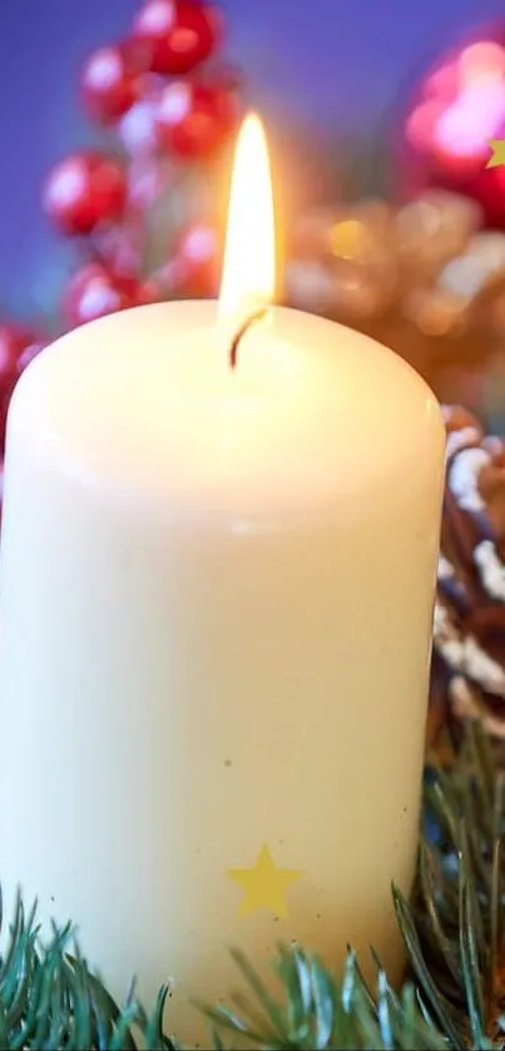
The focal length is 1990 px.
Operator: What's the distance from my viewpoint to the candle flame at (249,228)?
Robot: 11.3 inches.
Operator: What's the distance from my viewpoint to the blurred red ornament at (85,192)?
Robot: 14.1 inches.
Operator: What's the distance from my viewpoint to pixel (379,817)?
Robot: 11.4 inches.
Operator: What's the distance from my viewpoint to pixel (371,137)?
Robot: 13.9 inches.
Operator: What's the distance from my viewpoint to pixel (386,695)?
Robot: 11.1 inches.
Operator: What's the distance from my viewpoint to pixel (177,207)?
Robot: 14.2 inches.
